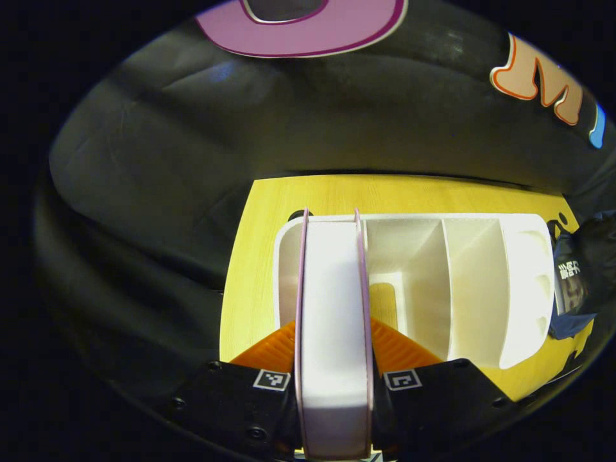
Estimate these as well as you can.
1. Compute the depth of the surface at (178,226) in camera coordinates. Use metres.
around 0.390 metres
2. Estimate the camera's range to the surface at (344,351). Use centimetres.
around 8.8 centimetres
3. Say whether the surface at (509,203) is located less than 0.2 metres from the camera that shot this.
no
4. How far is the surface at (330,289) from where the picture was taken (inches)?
around 4.6 inches
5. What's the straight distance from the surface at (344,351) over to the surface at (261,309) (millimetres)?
around 297 millimetres
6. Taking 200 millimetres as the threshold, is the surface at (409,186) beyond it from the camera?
yes
